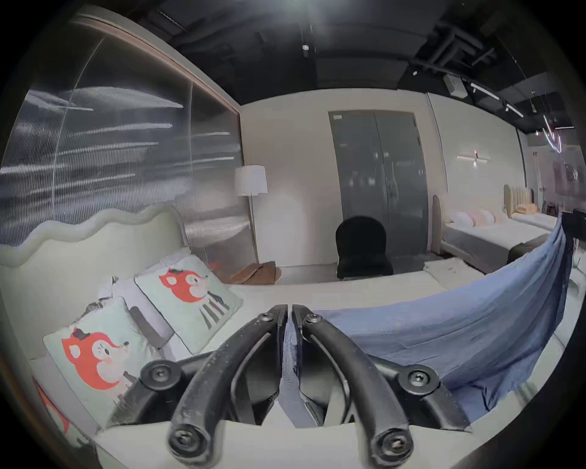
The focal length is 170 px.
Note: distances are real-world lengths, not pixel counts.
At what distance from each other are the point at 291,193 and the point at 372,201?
3.857 ft

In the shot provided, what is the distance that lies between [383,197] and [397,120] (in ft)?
4.211

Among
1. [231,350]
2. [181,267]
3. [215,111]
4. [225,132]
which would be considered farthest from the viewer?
[225,132]

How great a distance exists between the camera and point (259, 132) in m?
2.314

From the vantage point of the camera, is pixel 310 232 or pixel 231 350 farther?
pixel 310 232

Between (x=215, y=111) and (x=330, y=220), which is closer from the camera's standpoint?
(x=215, y=111)

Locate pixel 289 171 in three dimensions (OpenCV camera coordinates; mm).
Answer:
(-58, -892, 2368)

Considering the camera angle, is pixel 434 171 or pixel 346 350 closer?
pixel 346 350

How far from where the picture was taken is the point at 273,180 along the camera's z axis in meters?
2.416

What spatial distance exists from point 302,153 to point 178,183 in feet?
5.635

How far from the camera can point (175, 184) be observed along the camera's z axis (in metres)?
1.138

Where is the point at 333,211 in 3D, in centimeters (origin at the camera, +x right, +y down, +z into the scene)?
(56.1, -32.1, 240.7)

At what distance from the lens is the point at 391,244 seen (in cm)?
240.1

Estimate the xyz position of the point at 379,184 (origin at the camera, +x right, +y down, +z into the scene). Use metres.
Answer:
(1.245, -0.711, 2.247)

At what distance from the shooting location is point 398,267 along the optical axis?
6.817ft

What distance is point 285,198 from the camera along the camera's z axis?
2441 mm

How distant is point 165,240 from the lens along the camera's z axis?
0.937m

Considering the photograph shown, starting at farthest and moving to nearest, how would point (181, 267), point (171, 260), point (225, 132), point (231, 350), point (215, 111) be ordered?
point (225, 132), point (215, 111), point (171, 260), point (181, 267), point (231, 350)

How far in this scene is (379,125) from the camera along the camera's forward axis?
6.722 ft

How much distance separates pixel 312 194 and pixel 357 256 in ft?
3.983

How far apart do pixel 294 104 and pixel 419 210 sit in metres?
2.514

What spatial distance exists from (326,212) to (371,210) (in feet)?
2.229

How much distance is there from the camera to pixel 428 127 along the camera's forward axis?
1892 millimetres
